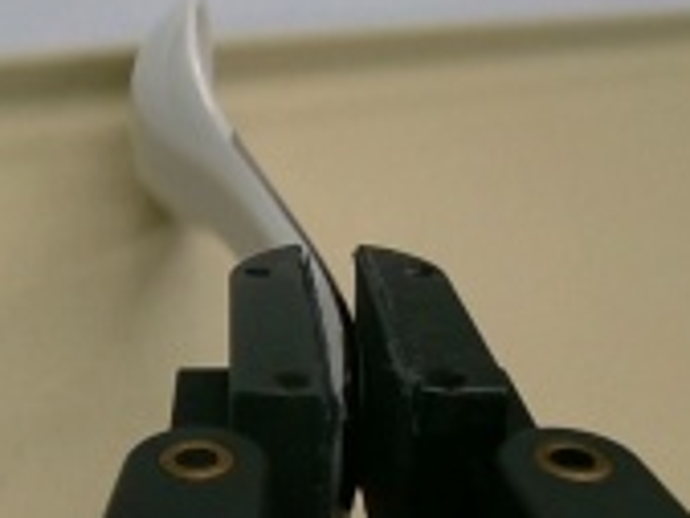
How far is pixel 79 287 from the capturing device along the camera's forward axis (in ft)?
0.539

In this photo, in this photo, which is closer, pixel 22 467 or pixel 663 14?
pixel 22 467

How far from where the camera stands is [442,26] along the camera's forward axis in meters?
0.250

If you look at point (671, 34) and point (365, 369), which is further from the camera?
point (671, 34)

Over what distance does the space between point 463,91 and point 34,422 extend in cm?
15.5

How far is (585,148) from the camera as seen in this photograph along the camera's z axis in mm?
263

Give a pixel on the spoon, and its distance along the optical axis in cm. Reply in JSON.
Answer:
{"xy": [202, 136], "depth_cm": 16.0}

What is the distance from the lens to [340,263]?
19.7cm

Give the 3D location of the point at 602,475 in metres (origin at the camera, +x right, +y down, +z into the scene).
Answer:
(0.020, 0.018, 0.074)

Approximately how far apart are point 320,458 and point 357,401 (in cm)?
1.7

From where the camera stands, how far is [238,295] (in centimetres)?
9.7

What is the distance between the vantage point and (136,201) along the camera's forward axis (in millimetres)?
182

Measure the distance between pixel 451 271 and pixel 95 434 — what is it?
9.5 cm

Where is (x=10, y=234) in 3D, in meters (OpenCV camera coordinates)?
(-0.064, -0.005, 0.164)

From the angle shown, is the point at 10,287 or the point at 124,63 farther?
the point at 124,63

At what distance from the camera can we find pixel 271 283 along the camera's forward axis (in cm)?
10.0

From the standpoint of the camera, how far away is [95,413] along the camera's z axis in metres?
0.151

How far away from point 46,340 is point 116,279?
2.0cm
